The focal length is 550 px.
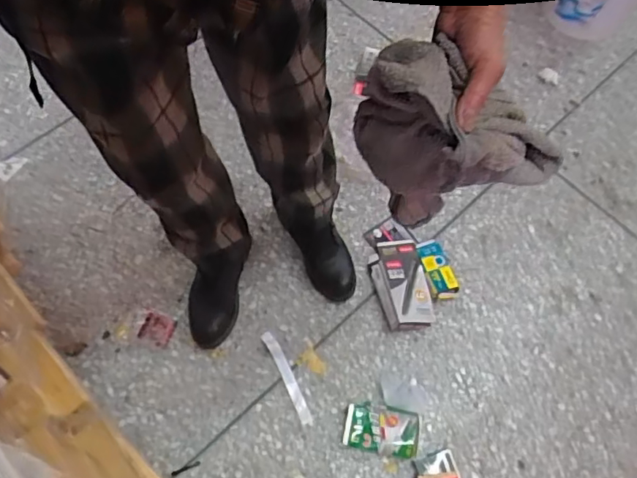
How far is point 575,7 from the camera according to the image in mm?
1373

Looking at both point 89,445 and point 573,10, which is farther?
point 573,10

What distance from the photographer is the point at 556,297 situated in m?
1.16

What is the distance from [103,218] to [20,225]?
0.558 feet

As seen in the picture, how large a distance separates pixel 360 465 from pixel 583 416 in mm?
442

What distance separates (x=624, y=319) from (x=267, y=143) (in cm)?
81.9

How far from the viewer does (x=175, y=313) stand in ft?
3.60

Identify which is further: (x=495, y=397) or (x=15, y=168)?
(x=15, y=168)

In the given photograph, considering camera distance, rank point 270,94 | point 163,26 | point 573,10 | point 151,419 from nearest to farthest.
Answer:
point 163,26 → point 270,94 → point 151,419 → point 573,10

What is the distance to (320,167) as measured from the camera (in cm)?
95.2

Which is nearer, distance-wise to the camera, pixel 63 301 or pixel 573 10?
pixel 63 301

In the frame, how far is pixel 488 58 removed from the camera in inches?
17.79

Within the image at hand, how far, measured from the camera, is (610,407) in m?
1.06

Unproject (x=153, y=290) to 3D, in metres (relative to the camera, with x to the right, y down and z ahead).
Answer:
(-0.337, 0.105, 1.118)

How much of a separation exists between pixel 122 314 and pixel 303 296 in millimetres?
365

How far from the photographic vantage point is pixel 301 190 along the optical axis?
975 millimetres

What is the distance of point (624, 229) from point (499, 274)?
31.1cm

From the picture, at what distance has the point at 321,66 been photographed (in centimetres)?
73.6

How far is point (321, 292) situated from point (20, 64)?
924 millimetres

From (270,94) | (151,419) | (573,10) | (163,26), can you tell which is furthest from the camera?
(573,10)

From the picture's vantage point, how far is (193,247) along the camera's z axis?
3.113ft

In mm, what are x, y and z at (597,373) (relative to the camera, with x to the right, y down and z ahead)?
(559, 269, 1094)

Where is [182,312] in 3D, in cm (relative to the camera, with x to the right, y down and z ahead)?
(-27.4, 14.9, 109.9)
